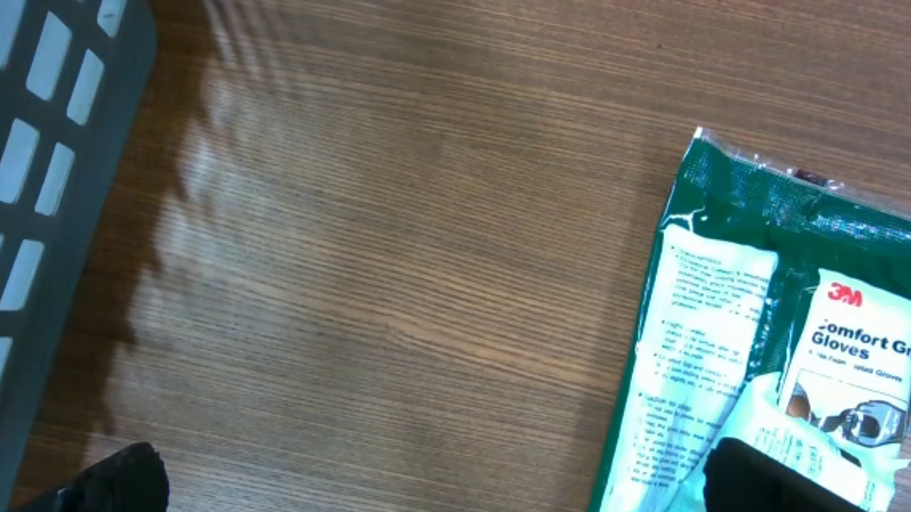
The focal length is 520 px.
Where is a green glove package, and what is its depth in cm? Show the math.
Location: (792, 297)
Endpoints: (630, 349), (907, 419)
Apparent size = √((907 − 630)² + (419 − 349)²) = 286 px
Physical size ≈ 12.9 cm
Depth = focal length × physical size / apparent size = 520 × 12.9 / 286 = 23.5 cm
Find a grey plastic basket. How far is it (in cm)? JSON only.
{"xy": [37, 63], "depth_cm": 16.5}
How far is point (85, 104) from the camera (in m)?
0.20
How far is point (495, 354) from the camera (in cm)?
24.0
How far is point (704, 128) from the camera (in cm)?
25.1
